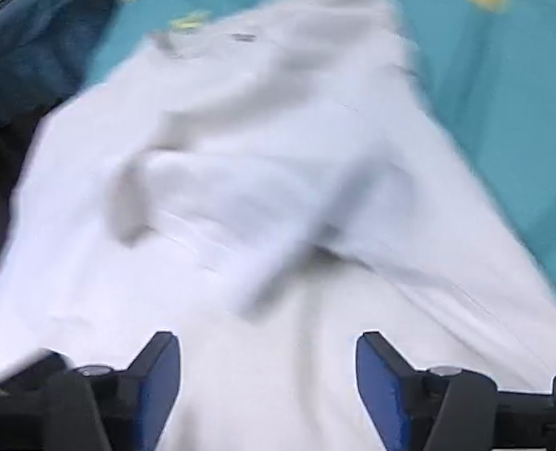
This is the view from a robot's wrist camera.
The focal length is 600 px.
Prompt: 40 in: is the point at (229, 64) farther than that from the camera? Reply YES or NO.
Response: NO

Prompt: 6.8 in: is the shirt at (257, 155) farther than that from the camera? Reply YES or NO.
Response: YES

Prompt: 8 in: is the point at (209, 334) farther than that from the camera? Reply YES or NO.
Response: YES

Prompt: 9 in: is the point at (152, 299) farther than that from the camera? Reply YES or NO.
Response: YES

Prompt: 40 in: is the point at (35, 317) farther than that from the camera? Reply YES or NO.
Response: NO

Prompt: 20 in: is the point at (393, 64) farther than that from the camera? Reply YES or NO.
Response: NO

